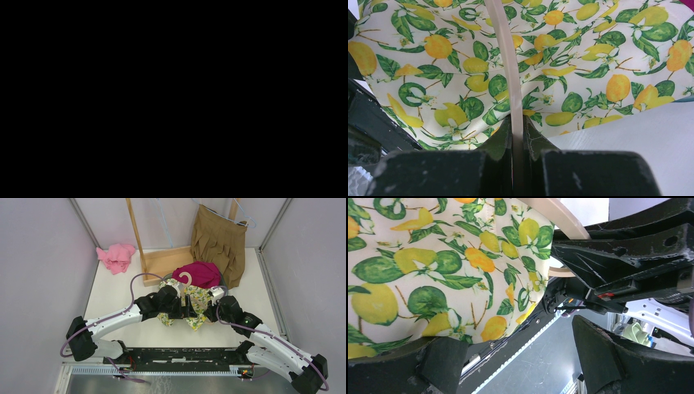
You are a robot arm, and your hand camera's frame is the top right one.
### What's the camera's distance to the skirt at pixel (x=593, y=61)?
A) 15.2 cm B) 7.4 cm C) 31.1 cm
A

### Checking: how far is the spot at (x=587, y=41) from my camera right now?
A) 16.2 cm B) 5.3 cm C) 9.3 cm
A

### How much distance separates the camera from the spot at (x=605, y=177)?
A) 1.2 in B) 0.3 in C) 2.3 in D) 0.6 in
A

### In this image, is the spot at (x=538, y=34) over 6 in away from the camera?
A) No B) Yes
B

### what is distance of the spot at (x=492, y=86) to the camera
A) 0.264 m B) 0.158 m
B

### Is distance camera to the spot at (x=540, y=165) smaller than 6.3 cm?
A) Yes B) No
A

